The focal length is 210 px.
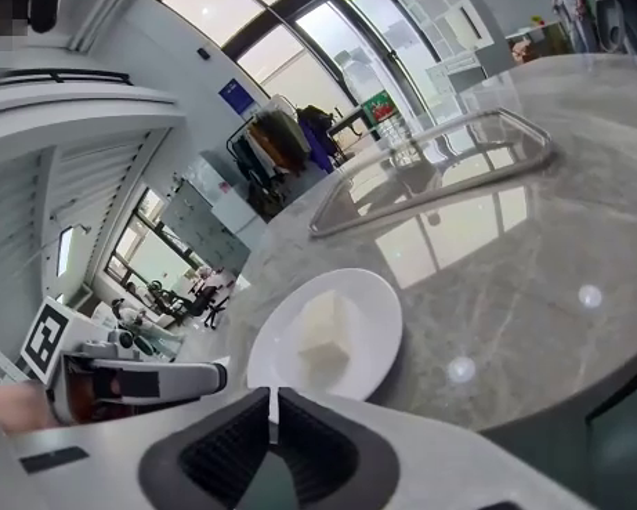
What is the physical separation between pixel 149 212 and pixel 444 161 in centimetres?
466.5

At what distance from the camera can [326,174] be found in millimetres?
2963

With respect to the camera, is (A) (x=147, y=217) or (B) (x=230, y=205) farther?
(A) (x=147, y=217)

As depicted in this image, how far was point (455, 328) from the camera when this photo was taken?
123 millimetres

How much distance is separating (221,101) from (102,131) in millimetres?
1663

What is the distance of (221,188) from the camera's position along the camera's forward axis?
2625mm

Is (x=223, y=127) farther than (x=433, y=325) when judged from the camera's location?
Yes

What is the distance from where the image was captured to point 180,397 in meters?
0.10

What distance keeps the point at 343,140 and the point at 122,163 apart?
339.6 centimetres

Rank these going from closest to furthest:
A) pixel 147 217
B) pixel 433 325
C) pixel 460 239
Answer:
pixel 433 325, pixel 460 239, pixel 147 217

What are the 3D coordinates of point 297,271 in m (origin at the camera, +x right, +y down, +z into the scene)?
(-0.030, 0.024, 0.302)

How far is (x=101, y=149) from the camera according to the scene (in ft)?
5.35

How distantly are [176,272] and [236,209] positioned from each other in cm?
241.7

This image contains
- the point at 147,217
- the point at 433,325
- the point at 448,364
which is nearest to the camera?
the point at 448,364

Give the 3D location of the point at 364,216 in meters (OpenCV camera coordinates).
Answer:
(0.063, -0.054, 0.294)

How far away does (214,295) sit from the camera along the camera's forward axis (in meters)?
3.19

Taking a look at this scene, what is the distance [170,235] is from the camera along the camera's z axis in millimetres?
3644

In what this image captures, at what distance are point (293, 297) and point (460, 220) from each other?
7.51 inches

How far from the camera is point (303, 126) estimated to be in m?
2.46

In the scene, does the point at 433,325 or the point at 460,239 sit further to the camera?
the point at 460,239

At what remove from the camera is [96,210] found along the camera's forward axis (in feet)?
7.73

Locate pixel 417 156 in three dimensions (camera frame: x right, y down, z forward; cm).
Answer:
(17.6, -17.0, 34.8)

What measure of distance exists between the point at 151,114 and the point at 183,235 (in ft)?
6.07
